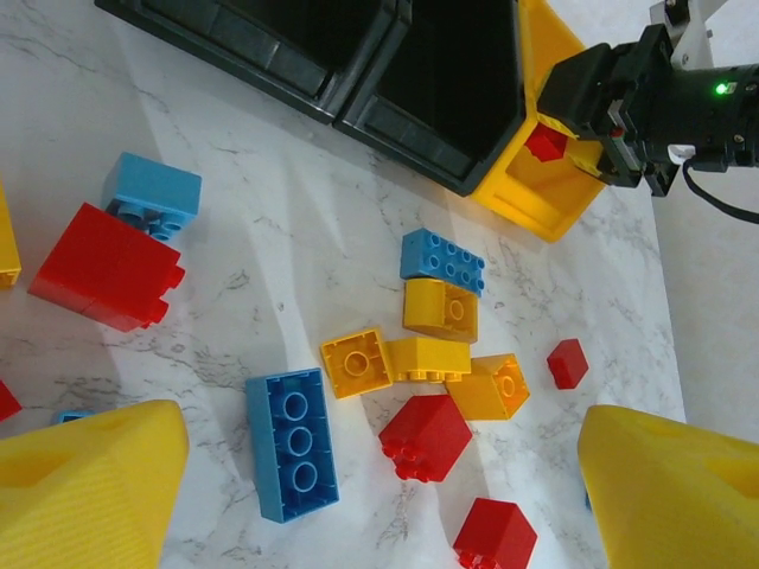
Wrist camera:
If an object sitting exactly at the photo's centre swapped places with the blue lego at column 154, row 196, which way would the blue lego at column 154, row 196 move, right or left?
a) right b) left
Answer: a) right
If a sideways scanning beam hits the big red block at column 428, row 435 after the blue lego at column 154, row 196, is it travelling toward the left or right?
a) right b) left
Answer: a) right
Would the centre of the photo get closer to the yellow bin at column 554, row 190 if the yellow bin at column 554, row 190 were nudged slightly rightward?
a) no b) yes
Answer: a) no
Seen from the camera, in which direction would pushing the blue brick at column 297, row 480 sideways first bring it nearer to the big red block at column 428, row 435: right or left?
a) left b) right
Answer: b) right
